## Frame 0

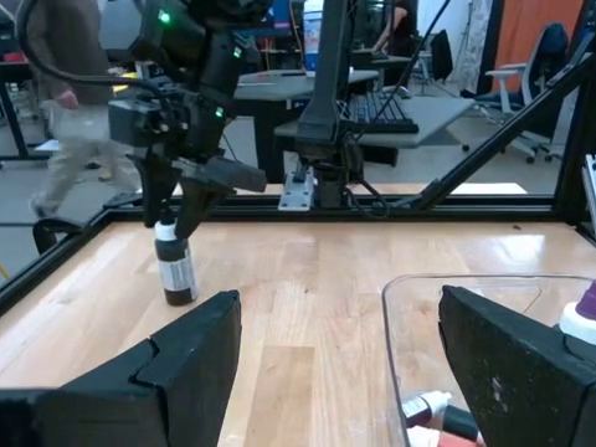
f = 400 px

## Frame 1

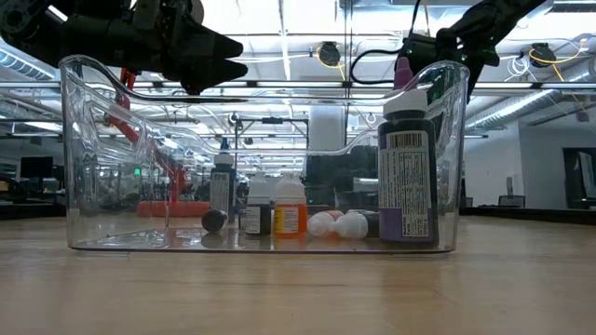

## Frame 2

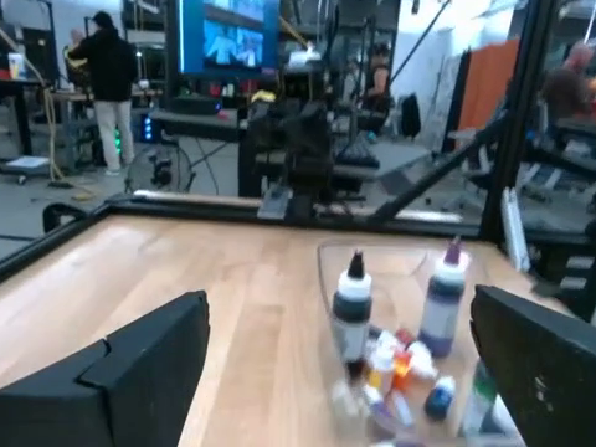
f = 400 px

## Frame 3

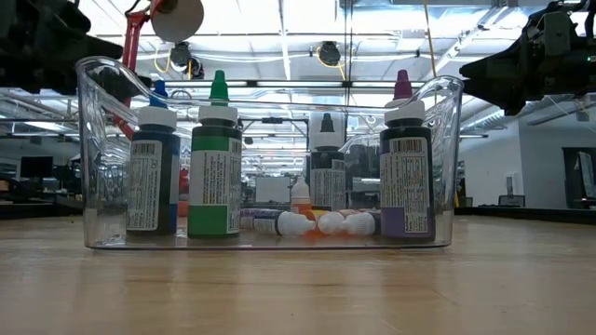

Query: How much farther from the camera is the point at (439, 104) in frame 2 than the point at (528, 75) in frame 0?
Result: 150.9 centimetres.
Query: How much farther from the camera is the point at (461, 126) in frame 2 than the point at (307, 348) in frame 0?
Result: 362.8 centimetres.
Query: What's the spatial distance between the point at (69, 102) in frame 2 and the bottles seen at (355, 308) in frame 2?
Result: 462.1 centimetres.
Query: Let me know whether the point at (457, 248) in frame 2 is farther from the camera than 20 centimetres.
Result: Yep.
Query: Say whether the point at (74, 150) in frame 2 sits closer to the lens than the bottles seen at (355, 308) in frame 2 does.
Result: Nope.
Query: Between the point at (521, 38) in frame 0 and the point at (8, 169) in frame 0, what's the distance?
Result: 492.4 centimetres.
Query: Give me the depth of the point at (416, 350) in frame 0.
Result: 37.2 centimetres.
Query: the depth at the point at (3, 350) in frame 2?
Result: 37.4 centimetres.
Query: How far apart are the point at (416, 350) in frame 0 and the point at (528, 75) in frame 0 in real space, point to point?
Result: 362.0 centimetres.
